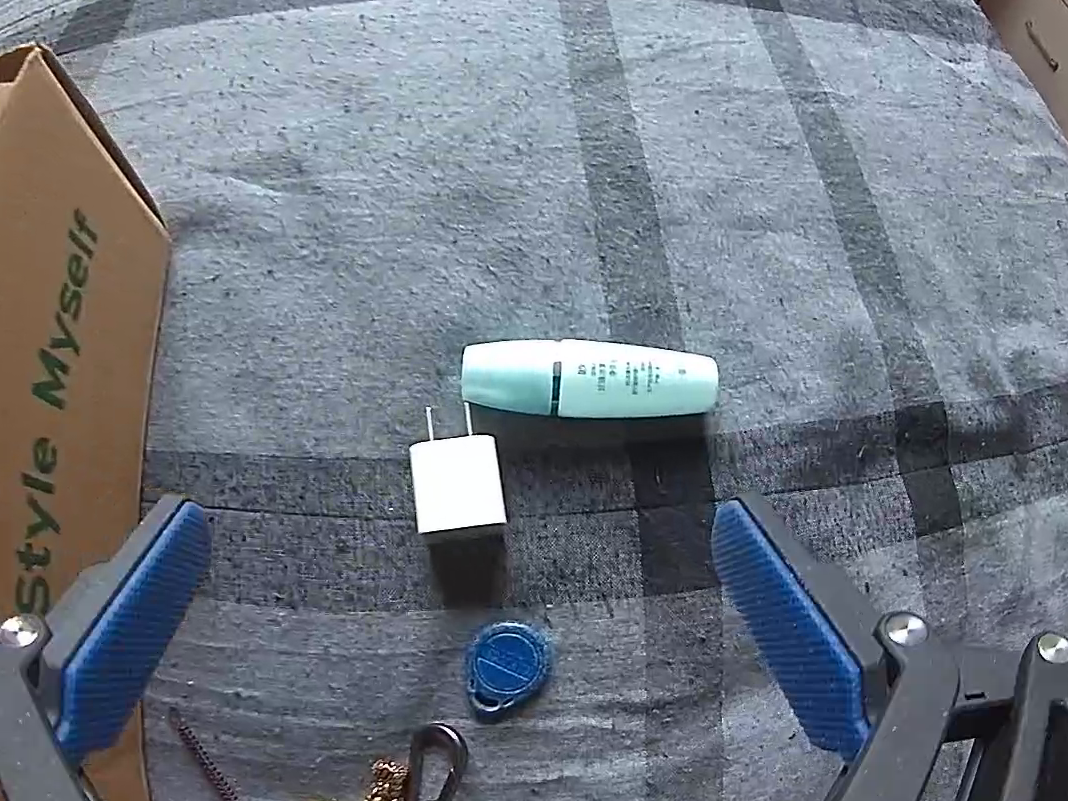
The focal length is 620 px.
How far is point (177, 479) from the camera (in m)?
0.205
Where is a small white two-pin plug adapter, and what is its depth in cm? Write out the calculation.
Location: (457, 492)
Edge pixels: (411, 476), (498, 466)
Size in the image = √((498 - 411)² + (476 - 466)²) = 88 px
Physical size ≈ 2.7 cm
Distance = focal length × physical size / size in the image = 620 × 2.7 / 88 = 19.0 cm
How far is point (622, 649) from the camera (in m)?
0.180
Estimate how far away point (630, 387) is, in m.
0.199
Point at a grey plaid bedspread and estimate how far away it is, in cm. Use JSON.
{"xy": [452, 45], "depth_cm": 29.2}
